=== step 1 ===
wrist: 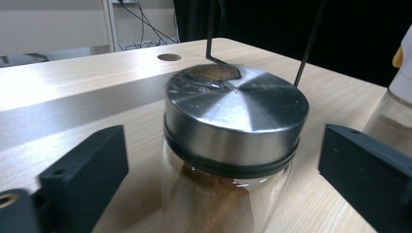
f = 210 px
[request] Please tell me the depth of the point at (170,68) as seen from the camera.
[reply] 512 mm
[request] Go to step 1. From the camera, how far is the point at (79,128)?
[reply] 290 mm
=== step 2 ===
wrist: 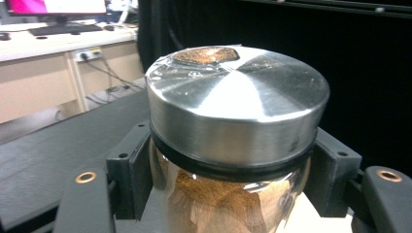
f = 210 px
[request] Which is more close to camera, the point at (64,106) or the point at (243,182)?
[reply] the point at (243,182)
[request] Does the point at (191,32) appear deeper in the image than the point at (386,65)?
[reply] yes
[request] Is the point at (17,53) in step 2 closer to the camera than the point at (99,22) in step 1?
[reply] yes
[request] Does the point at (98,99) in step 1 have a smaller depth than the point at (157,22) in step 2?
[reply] yes
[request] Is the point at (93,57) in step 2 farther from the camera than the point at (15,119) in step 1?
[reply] yes
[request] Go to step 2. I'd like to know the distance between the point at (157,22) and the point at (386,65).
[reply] 1276 mm
